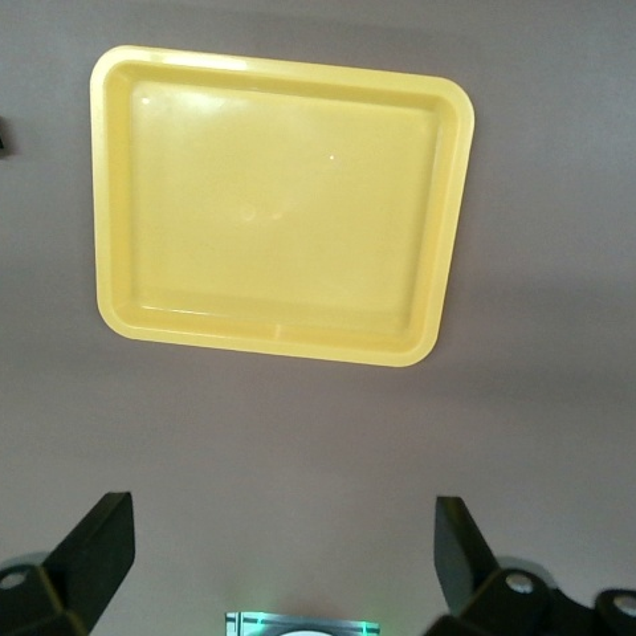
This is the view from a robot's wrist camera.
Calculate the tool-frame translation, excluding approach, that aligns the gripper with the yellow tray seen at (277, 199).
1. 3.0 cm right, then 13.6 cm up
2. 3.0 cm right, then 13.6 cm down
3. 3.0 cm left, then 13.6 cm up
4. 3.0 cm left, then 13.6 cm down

3.

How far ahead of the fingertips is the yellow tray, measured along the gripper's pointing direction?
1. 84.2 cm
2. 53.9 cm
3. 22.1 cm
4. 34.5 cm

4.

